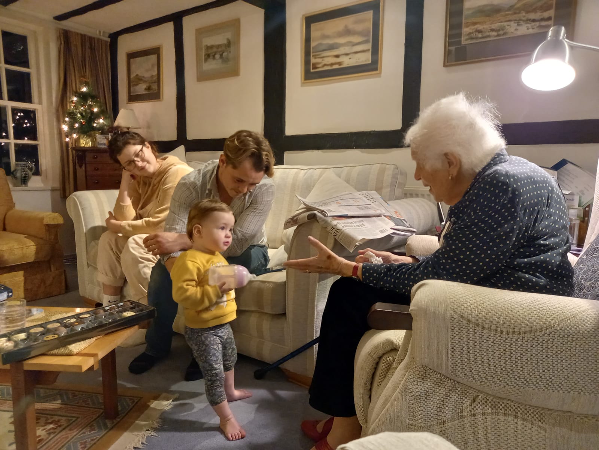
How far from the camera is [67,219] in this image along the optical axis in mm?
4082

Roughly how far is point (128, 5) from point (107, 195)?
6.19ft

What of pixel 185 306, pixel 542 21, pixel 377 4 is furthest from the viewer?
pixel 377 4

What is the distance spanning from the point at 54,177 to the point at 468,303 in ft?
14.1

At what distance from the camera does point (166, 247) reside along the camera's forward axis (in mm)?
1602

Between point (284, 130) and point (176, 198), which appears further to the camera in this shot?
point (284, 130)

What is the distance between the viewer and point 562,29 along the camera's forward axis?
4.73 feet

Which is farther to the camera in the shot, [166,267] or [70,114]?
[70,114]

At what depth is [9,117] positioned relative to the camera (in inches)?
148

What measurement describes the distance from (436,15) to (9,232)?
3.27 metres

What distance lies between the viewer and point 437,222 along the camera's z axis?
2.14m

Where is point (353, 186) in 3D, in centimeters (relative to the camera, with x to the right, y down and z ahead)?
(30, -21, 225)

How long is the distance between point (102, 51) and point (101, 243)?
283cm

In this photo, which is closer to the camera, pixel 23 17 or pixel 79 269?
pixel 79 269

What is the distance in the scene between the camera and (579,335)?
0.73 m

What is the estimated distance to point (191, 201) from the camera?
1.73m

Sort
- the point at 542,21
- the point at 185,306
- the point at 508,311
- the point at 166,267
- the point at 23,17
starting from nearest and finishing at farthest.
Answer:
the point at 508,311 < the point at 185,306 < the point at 166,267 < the point at 542,21 < the point at 23,17

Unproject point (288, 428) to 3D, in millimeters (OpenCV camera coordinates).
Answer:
(-41, 729, 1445)

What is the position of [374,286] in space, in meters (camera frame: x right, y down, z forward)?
(0.22, 0.18, 1.19)

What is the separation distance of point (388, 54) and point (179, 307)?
1.99 meters

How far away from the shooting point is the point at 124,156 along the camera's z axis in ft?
6.88

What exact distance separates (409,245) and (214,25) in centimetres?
279

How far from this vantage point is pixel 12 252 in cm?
260
